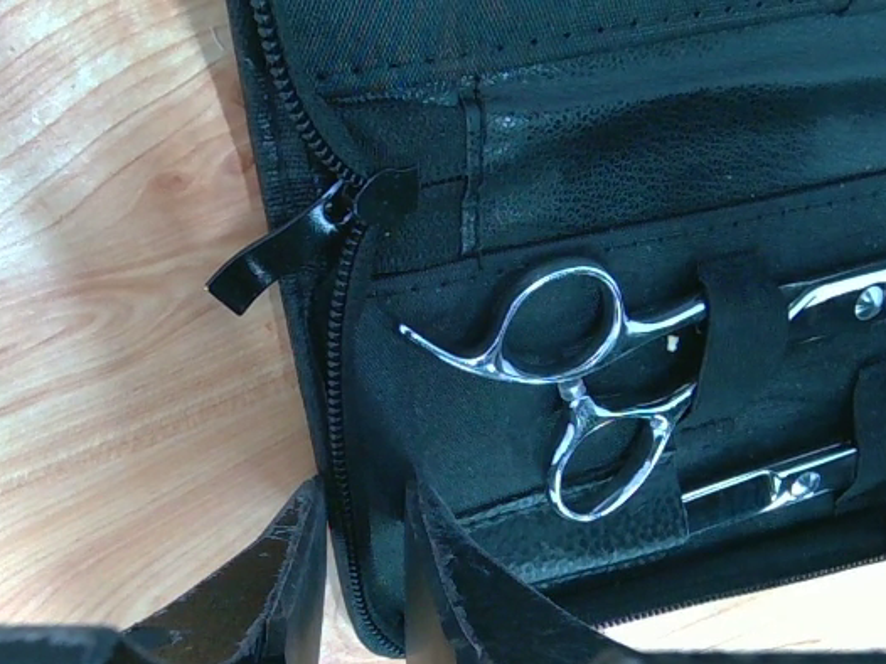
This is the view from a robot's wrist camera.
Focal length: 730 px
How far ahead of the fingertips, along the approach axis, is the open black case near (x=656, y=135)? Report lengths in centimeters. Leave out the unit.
3.7

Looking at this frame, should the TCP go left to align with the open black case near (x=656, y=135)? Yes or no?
No

